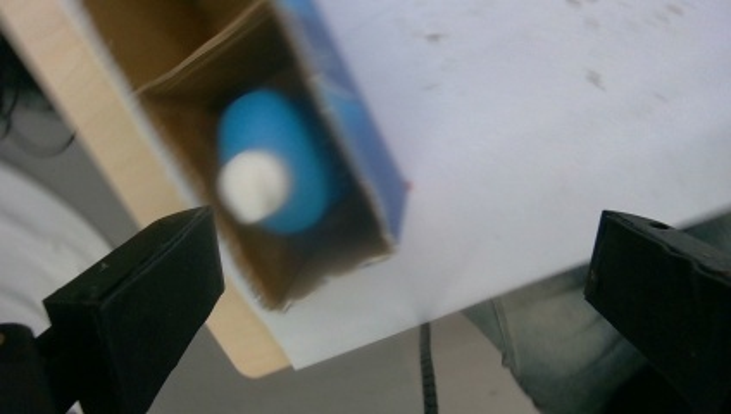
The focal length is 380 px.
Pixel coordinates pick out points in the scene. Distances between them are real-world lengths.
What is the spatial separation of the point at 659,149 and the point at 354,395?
1.26 meters

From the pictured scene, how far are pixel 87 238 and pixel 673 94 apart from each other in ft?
4.48

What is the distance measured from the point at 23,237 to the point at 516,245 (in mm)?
1290

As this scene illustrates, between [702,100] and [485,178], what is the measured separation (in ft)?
0.62

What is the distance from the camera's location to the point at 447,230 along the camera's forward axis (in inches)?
14.86

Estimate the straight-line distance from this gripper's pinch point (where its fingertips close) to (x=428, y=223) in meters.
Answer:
0.27

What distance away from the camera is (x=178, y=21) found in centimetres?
29.9

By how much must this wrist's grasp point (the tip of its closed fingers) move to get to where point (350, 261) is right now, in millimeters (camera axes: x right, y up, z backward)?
(-19, -25, -113)

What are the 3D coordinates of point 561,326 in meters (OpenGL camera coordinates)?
(0.270, -0.165, -0.514)

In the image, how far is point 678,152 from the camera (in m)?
0.33

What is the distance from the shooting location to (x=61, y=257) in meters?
1.05

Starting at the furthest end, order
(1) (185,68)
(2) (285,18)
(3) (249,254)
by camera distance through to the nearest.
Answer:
(3) (249,254), (1) (185,68), (2) (285,18)

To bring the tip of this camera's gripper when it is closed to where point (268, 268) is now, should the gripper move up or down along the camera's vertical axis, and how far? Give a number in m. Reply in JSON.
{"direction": "down", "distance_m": 0.034}

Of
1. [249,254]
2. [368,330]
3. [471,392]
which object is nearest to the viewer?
[249,254]

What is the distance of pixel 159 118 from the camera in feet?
0.71

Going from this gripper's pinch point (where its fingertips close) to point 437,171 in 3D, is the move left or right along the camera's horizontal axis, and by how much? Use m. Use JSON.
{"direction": "right", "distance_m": 0.059}

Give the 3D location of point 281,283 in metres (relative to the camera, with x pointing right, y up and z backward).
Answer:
(-0.056, -0.051, -0.251)

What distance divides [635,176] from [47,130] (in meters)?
1.35

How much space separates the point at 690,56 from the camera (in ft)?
1.02

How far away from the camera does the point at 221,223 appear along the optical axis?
0.751 feet

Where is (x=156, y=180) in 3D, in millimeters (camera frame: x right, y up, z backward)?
(-231, 30, -410)

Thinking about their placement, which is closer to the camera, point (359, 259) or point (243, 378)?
point (359, 259)

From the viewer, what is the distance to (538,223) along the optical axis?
36.4 cm

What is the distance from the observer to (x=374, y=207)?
0.21m

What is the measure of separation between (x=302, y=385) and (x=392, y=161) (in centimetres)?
121.6

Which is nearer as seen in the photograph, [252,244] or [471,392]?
[252,244]

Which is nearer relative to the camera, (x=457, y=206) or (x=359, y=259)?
(x=359, y=259)
